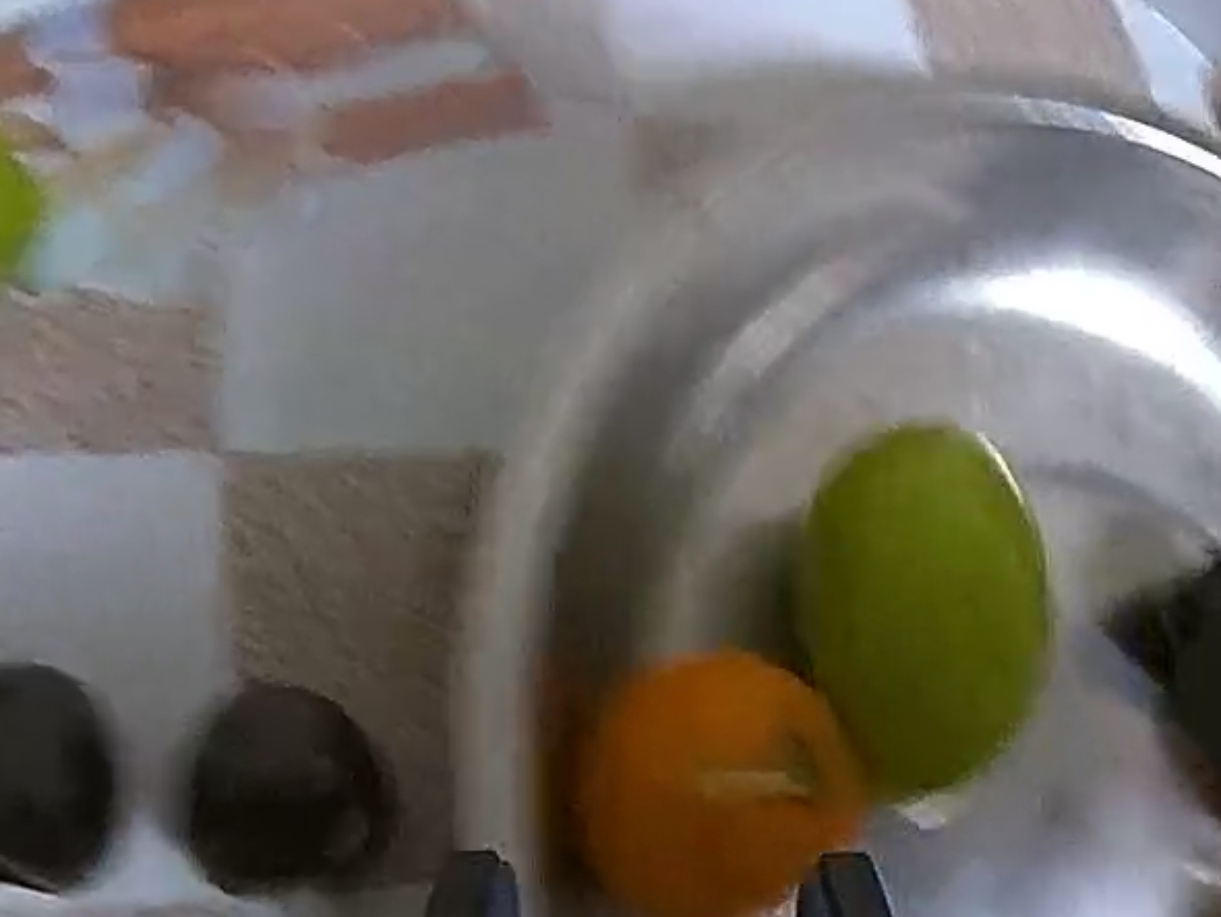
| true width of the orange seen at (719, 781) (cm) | 4 |
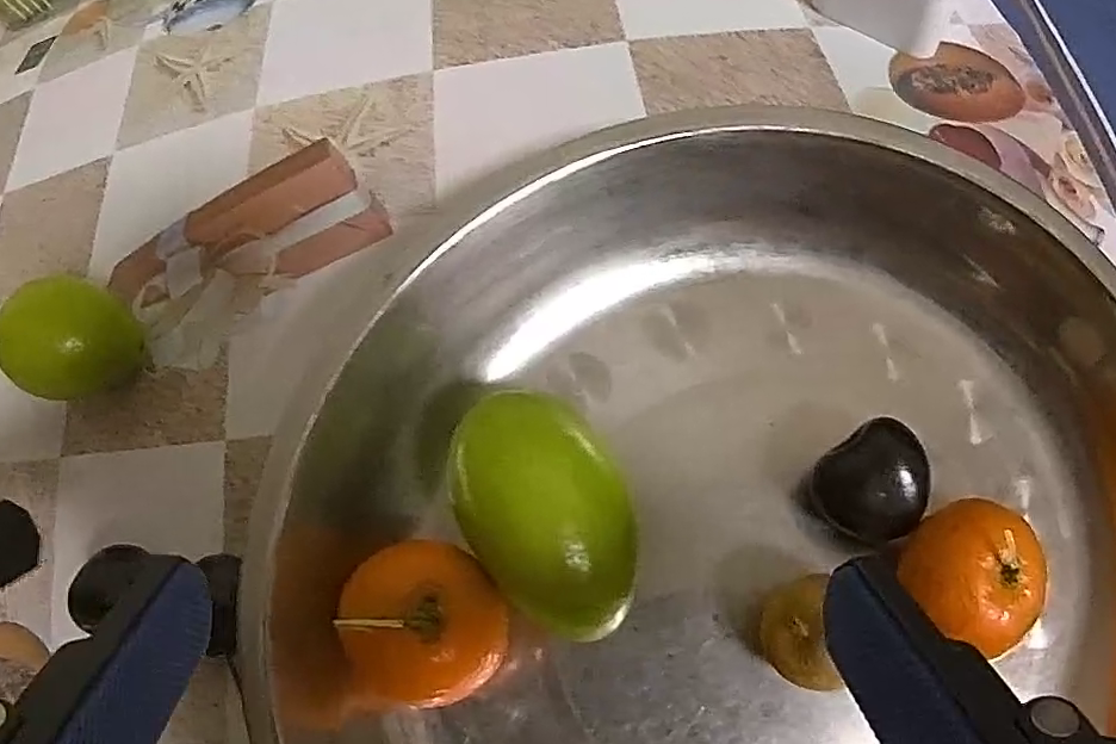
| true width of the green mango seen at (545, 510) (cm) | 3 |
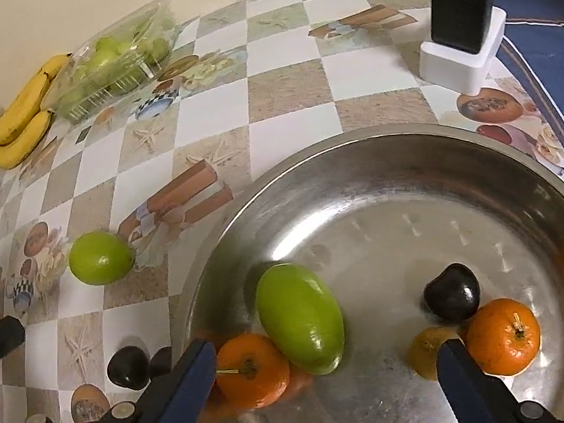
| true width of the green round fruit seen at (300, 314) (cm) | 3 |
